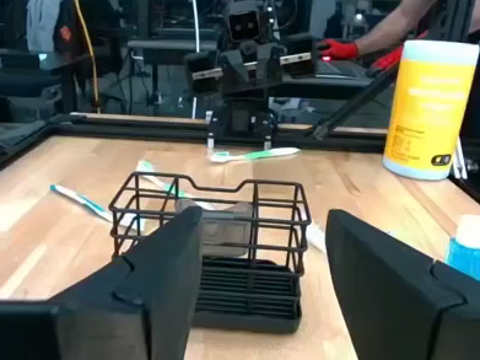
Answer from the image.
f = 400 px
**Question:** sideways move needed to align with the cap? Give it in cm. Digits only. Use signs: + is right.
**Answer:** 19.4

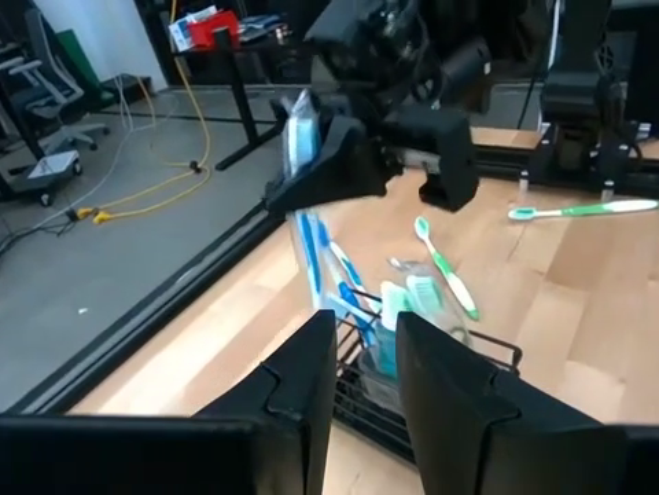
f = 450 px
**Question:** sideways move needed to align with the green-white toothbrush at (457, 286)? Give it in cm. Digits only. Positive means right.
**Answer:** 14.6

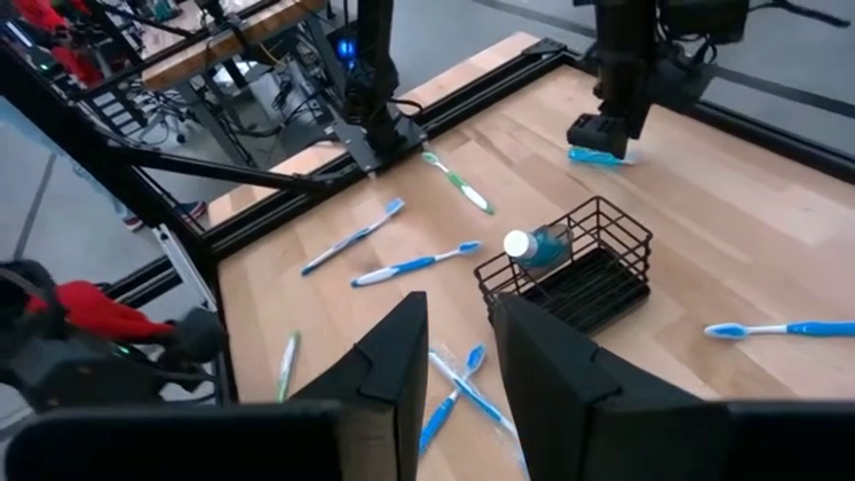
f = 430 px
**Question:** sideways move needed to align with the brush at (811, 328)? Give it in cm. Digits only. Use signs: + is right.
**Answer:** 33.4

